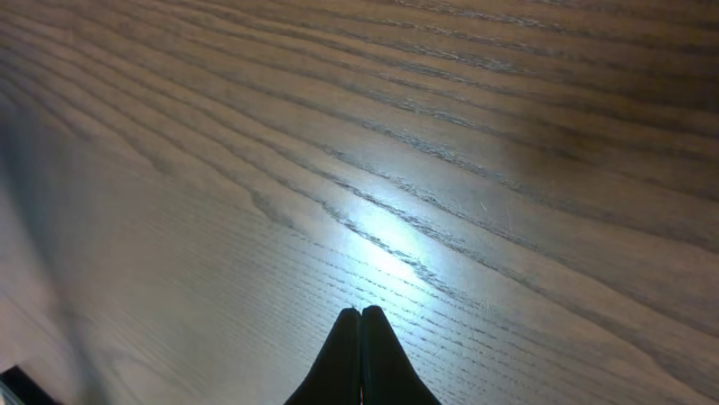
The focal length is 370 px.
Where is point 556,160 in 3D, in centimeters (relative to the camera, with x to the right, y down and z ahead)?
(6.6, -1.3, 11.9)

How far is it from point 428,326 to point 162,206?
178 mm

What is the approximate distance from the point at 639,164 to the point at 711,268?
1.47 inches

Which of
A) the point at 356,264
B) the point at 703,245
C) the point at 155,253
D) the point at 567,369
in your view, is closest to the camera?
the point at 703,245

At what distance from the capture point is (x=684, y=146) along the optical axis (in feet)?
0.337

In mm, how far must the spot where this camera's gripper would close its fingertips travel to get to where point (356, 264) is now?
76

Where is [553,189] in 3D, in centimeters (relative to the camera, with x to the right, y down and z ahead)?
(6.6, -0.4, 12.2)

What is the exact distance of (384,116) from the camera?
0.468 ft

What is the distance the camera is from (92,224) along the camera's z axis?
0.921 feet

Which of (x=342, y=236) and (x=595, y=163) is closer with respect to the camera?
(x=595, y=163)

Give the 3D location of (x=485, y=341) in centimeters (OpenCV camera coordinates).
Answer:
(5.4, 5.8, 15.0)

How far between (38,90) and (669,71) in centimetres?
35.7

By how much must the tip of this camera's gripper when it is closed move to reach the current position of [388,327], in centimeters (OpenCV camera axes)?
(0.7, -0.7, -1.5)

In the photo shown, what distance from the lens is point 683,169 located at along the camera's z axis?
0.104 meters

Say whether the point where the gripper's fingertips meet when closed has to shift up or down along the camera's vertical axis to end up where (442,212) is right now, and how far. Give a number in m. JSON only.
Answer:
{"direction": "up", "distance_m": 0.030}

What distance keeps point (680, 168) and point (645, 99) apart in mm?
22

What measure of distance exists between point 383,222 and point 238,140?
8.5 centimetres

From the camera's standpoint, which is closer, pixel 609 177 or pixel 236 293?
pixel 609 177

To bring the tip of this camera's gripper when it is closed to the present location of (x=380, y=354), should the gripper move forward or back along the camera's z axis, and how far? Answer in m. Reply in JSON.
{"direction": "back", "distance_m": 0.028}

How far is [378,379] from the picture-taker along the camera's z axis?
0.059 metres

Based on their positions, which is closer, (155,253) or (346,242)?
(346,242)

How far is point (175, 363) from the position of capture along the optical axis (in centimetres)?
28.3

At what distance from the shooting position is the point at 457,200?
5.46 inches

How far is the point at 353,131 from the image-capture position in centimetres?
15.1

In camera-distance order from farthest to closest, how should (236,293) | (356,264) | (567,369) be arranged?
1. (236,293)
2. (356,264)
3. (567,369)

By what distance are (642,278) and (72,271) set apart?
0.406m

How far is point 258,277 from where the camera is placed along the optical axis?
0.206 m
